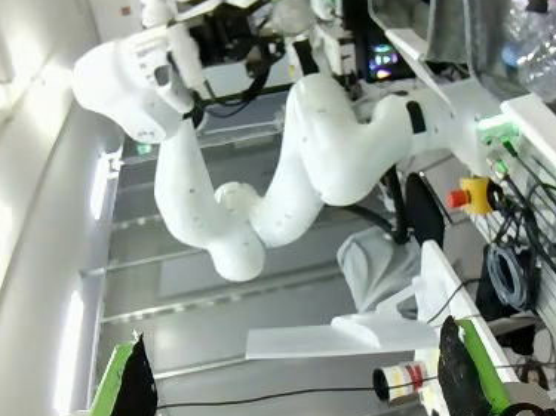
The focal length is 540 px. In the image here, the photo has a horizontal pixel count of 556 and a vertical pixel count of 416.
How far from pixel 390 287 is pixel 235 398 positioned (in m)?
1.268

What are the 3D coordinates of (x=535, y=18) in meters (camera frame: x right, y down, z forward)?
(0.263, -0.195, 0.487)

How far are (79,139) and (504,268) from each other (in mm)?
4084

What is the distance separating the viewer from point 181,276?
3970mm

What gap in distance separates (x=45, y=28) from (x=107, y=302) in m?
2.268

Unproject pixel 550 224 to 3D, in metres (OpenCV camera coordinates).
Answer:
(0.476, 0.027, 0.862)

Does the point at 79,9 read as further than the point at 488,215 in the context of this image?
Yes

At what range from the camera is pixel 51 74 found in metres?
3.935

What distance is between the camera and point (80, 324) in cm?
329.5

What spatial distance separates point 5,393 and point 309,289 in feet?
7.040

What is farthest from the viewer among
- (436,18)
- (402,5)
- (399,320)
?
(399,320)

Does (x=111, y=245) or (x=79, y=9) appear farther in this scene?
(x=79, y=9)

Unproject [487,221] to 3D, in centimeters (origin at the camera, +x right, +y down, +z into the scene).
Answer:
(44.2, 2.7, 108.9)

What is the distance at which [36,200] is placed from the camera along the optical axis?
3.261m

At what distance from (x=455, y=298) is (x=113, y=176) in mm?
4328

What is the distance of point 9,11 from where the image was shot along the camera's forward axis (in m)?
3.289

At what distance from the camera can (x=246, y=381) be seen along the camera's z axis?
325.0 centimetres

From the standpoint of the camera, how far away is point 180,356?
341.1 cm

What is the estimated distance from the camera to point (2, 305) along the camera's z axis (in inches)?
98.50

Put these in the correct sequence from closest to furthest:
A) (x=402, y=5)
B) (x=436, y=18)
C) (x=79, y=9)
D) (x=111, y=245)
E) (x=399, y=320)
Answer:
(x=436, y=18) < (x=402, y=5) < (x=399, y=320) < (x=111, y=245) < (x=79, y=9)

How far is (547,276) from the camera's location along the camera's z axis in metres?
0.909

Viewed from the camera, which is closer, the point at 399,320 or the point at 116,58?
the point at 116,58

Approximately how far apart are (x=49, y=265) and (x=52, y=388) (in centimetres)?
82.2
